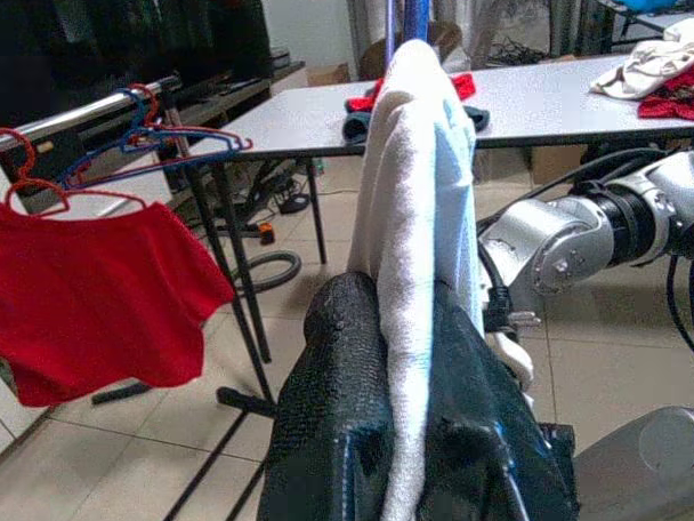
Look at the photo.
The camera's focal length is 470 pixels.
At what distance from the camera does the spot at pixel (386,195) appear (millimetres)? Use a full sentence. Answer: From where the picture was taken, the spot at pixel (386,195) is about 75 millimeters away.
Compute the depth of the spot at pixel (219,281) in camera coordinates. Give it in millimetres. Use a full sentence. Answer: In this image, the depth of the spot at pixel (219,281) is roughly 859 millimeters.
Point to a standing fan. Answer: I don't see a standing fan.
